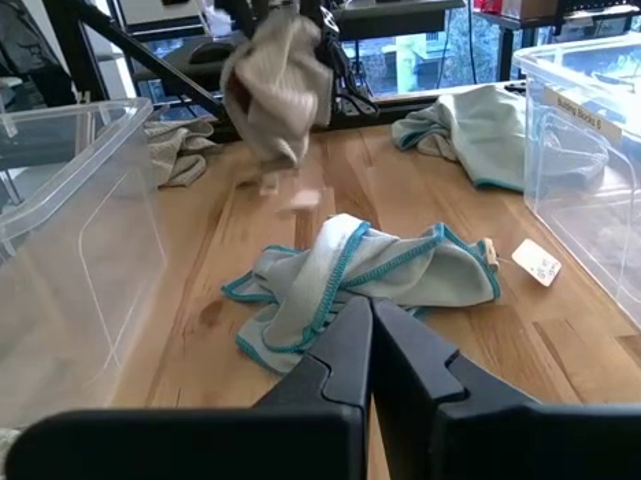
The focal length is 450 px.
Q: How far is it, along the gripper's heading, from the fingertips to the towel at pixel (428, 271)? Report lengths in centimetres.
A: 20.1 cm
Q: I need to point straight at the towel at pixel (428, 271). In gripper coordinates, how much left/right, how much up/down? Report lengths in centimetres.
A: Right by 6.0 cm, down by 7.9 cm
